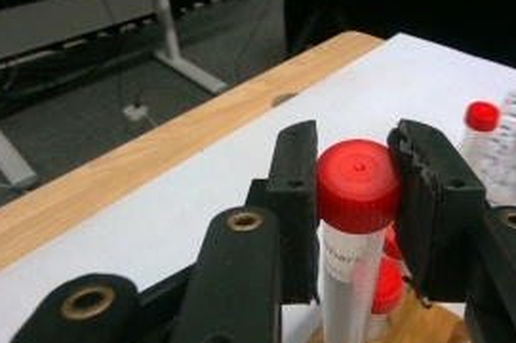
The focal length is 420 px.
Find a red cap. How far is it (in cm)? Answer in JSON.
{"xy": [358, 183], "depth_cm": 8.3}
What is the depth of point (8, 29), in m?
1.392
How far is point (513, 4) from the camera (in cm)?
102.1
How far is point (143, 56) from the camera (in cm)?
194.0
